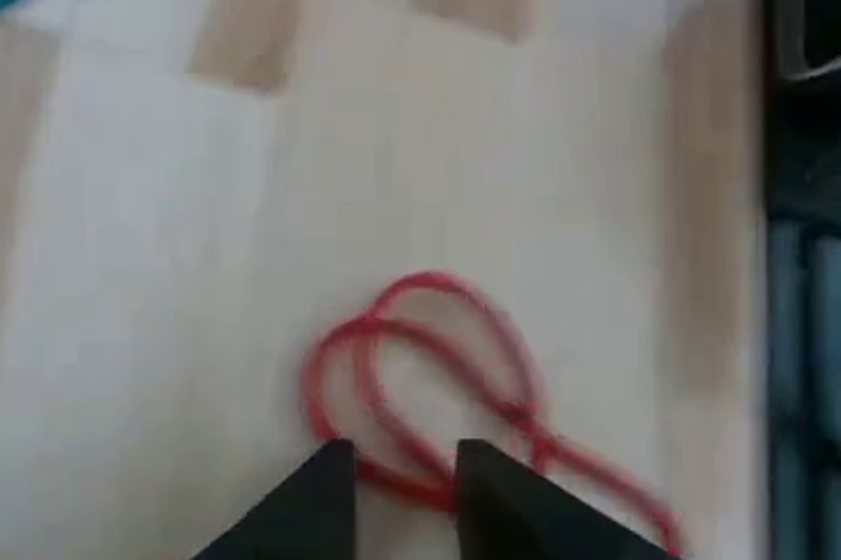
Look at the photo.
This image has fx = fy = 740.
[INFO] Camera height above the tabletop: 11.0 cm
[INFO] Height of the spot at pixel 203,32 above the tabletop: 0.0 cm
